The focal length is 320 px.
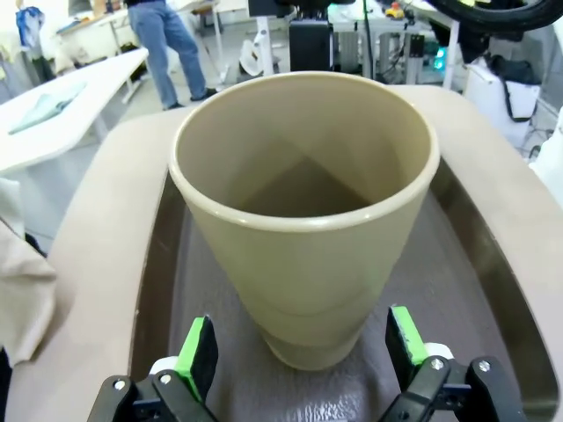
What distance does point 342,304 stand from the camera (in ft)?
0.34

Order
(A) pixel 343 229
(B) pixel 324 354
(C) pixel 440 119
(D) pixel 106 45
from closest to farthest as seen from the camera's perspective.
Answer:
(A) pixel 343 229 < (B) pixel 324 354 < (C) pixel 440 119 < (D) pixel 106 45

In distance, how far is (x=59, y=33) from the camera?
2.71m

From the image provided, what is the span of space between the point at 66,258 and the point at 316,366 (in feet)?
0.89

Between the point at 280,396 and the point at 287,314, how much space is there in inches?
4.37

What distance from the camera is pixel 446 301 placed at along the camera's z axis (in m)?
0.21

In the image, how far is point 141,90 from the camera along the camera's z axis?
9.815 feet

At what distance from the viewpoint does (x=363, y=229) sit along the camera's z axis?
0.07 meters

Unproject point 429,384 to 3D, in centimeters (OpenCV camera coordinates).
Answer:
(4.5, 5.1, 7.9)

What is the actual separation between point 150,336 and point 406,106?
8.39 inches

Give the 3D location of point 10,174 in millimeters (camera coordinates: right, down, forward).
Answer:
(-559, -84, 488)

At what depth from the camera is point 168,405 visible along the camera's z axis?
7.9cm

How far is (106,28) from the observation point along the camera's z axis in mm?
2777

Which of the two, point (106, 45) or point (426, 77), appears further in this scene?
point (106, 45)

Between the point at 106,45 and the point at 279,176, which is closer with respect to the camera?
the point at 279,176

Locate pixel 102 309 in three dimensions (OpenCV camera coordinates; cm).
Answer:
(-15.5, 8.2, 24.1)

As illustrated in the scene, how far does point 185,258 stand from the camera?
26.9cm

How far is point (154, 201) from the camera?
1.079ft

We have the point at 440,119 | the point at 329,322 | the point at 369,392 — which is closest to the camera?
the point at 329,322

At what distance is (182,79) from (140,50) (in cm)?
228.3

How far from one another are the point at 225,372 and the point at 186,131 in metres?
0.17

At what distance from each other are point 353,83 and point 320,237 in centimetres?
6.5

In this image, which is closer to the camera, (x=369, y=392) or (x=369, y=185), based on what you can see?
(x=369, y=185)
